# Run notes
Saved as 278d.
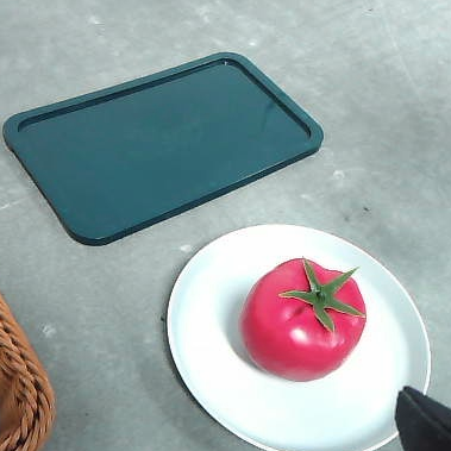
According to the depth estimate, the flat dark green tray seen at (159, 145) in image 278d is 49 cm from the camera.
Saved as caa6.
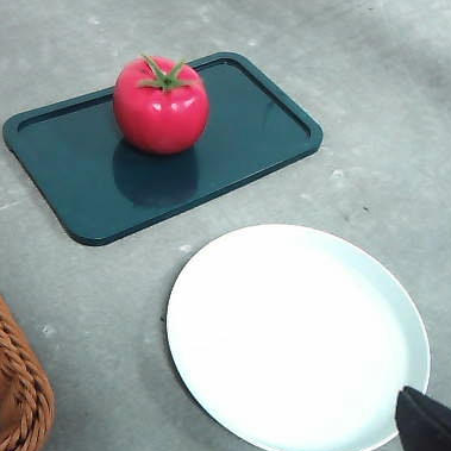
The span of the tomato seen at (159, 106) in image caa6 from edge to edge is 8 cm.
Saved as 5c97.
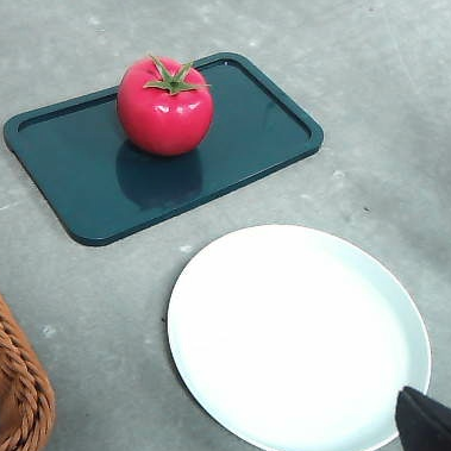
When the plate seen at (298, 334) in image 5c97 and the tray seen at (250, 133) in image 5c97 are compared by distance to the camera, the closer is the plate.
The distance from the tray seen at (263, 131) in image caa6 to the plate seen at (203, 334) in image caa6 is 24 cm.
